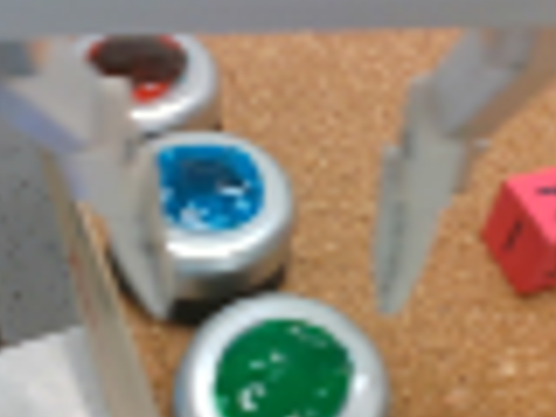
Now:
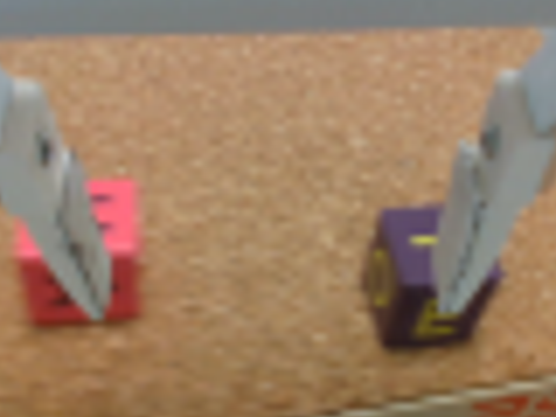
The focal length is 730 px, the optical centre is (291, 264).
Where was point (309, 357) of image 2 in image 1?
out of view
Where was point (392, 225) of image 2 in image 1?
out of view
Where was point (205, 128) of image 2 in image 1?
[534, 106]
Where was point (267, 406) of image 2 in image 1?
out of view
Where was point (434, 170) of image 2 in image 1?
out of view
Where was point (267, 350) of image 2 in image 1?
out of view
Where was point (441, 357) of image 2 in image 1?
out of view
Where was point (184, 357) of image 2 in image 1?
out of view
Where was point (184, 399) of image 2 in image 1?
out of view
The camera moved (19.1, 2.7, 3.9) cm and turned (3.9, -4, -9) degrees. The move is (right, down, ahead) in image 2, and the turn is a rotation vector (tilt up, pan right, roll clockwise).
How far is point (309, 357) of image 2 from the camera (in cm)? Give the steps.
In image 1: out of view, so can't triangulate
Estimated depth ≈ 24.8 cm
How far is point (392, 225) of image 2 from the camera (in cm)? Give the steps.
In image 1: out of view, so can't triangulate
Estimated depth ≈ 24.3 cm
